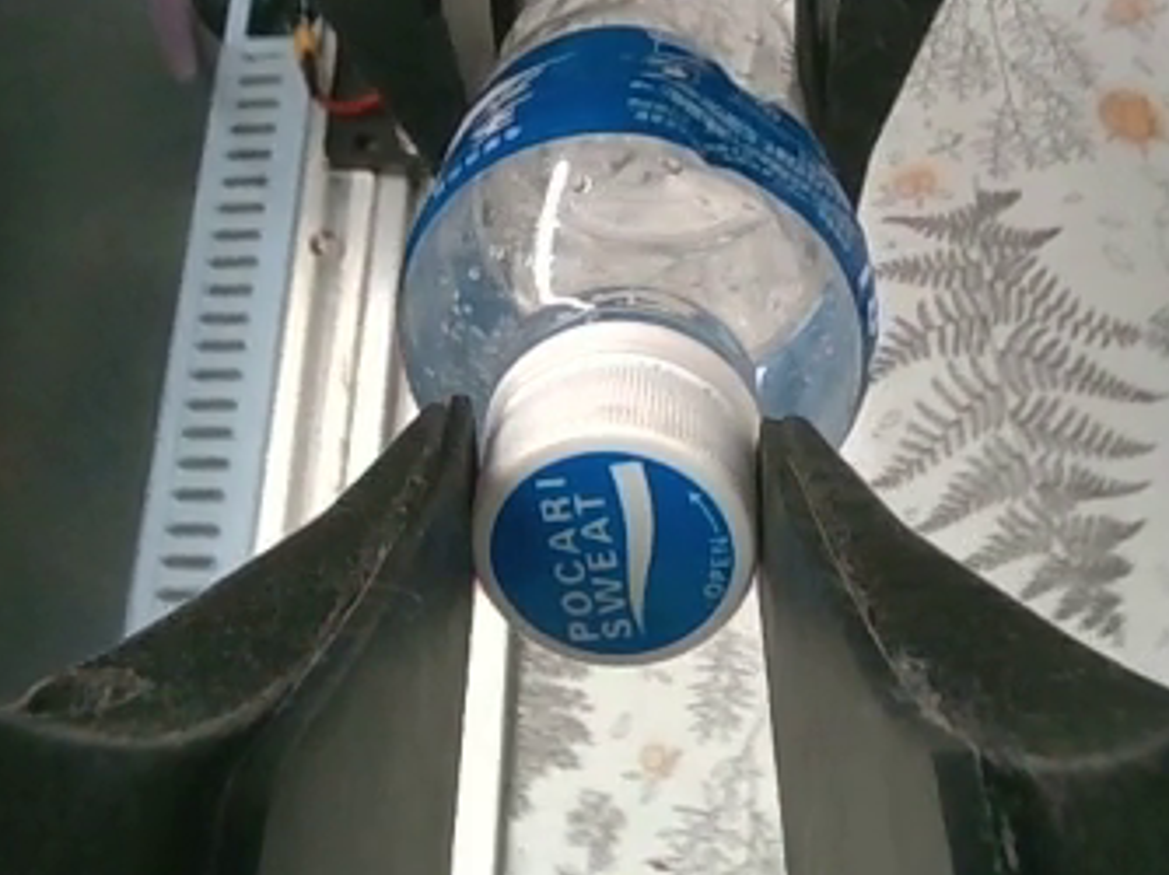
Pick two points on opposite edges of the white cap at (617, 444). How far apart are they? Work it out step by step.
Physical size ≈ 3.6 cm
Edges: (612, 663), (621, 320)
Size in the image = √((621 − 612)² + (663 − 320)²) = 343 px
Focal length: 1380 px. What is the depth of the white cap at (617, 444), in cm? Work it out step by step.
Depth = focal length × physical size / size in the image = 1380 × 3.6 / 343 = 14.5 cm
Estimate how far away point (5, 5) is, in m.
0.566
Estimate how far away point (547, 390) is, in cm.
14.2
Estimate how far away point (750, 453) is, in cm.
14.3
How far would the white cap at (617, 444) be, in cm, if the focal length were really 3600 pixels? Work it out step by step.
Depth = focal length × physical size / size in the image = 3600 × 3.6 / 343 = 37.8 cm
